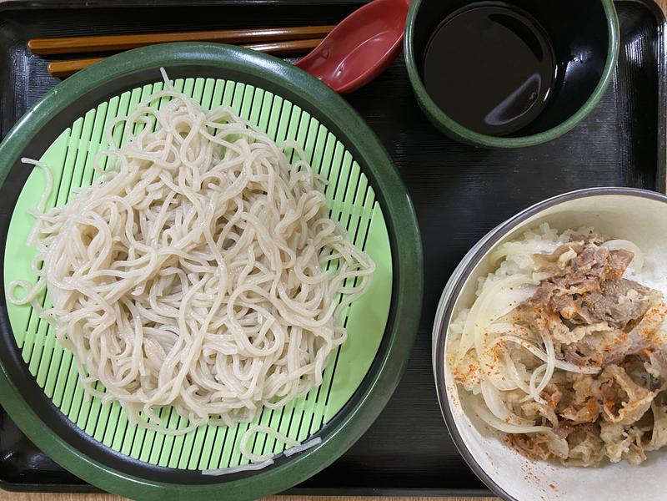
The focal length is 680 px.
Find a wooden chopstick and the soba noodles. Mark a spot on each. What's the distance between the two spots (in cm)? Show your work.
Wooden chopstick: at (165, 37), depth ≈ 45.8 cm
Soba noodles: at (195, 269), depth ≈ 41.6 cm
Offset in the image plane ≈ 15.6 cm
Depth offset = 45.8 - 41.6 = 4.2 cm
Total distance = √(offset in the image plane² + depth offset²) = √(15.6² + 4.2²) = 16.2 cm
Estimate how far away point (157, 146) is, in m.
0.42
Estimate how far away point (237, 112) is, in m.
0.43
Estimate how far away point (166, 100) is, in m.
0.43
